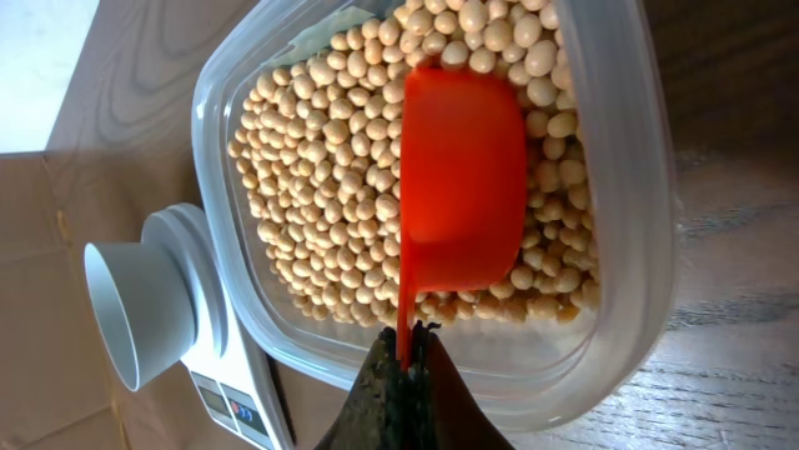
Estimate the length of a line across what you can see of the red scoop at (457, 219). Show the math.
Real size ≈ 3.1 cm
Edges: (401, 218), (523, 221)
Size in the image = √((523 − 401)² + (221 − 218)²) = 122 px
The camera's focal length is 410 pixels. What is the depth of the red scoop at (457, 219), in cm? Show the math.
Depth = focal length × real size / size in the image = 410 × 3.1 / 122 = 10.4 cm
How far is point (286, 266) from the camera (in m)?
0.17
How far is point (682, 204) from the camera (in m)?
0.12
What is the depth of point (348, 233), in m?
0.14
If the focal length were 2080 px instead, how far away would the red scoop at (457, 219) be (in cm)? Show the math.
Depth = focal length × real size / size in the image = 2080 × 3.1 / 122 = 52.9 cm
